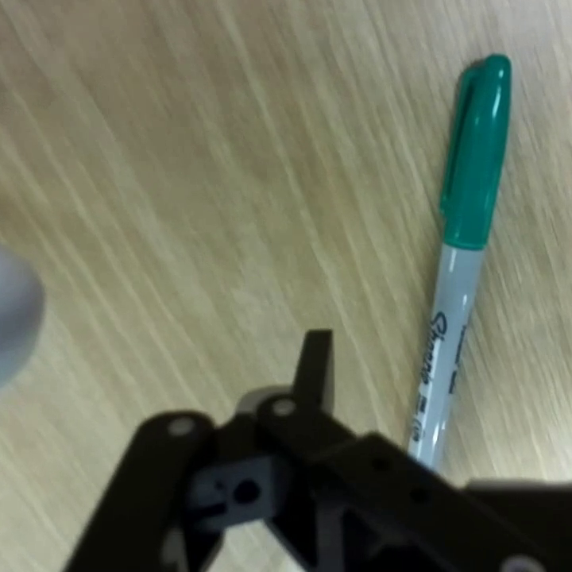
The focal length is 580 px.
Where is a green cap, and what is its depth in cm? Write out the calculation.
Location: (473, 161)
Edge pixels: (460, 248), (492, 54)
Apparent span = √((492 − 460)² + (248 − 54)²) = 197 px
Actual span ≈ 5.2 cm
Depth = focal length × actual span / apparent span = 580 × 5.2 / 197 = 15.3 cm
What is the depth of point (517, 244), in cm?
17.7
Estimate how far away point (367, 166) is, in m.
0.165
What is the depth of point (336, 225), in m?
0.170
